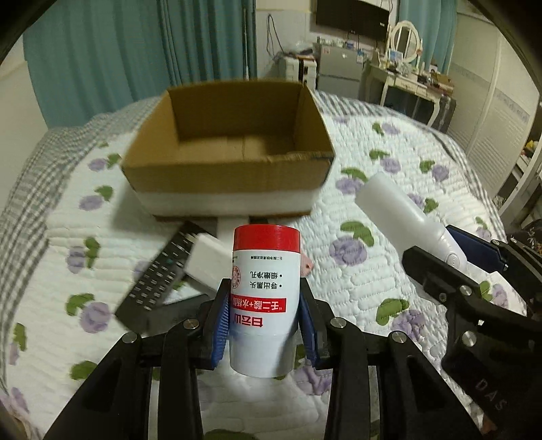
- Hey, which is nearer the camera, the spot near (206, 261) or the point at (301, 65)?
- the spot near (206, 261)
- From the camera's point of view, is the open cardboard box near (230, 142) or the spot near (155, 277) farther away?
- the open cardboard box
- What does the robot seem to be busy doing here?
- Picking up items, perhaps to box them
- Please compare the point at (145, 302) and the red cap near (267, 238) and say which is nearer to the camera.
- the red cap near (267, 238)
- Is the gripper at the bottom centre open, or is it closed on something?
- It is closed on something it is holding between its fingers.
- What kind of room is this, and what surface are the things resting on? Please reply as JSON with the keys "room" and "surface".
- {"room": "bedroom", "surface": "bed with a floral cover"}
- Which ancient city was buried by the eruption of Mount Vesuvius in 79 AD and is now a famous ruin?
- Pompeii
